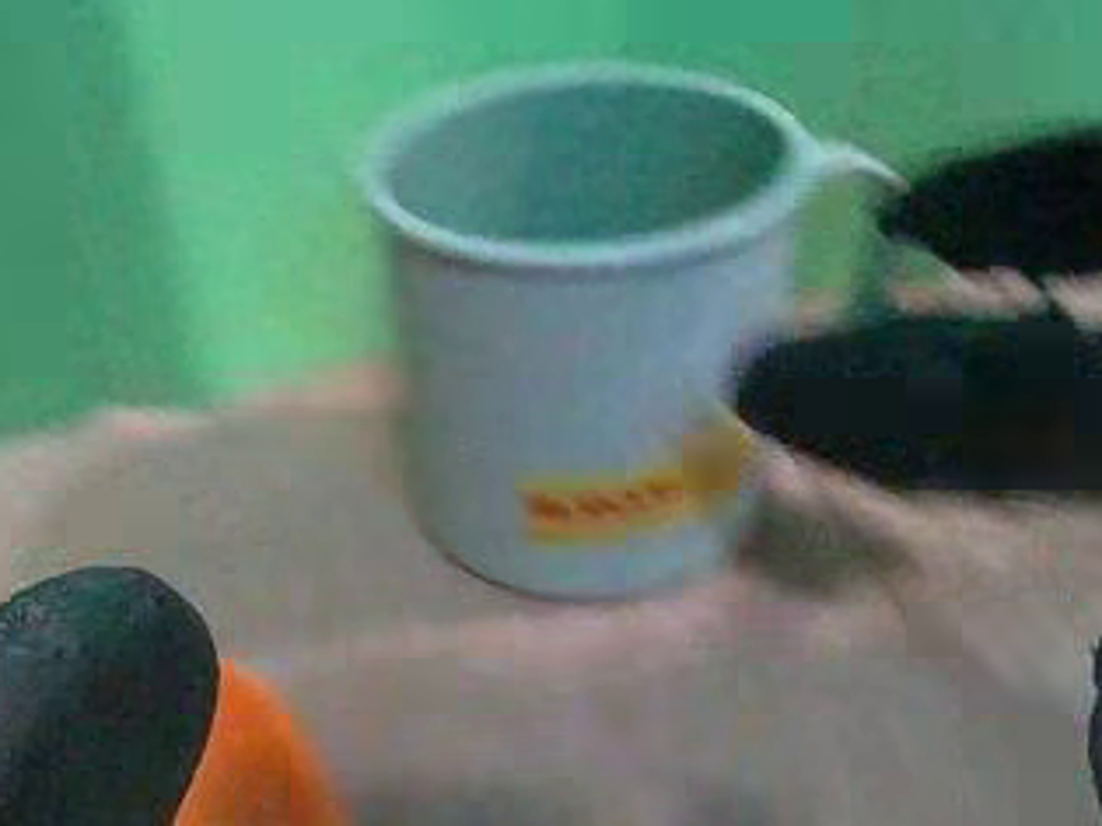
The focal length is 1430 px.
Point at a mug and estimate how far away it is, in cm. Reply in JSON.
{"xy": [585, 320], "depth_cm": 24.0}
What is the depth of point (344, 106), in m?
0.310
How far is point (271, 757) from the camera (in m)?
0.240
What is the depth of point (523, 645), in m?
0.283
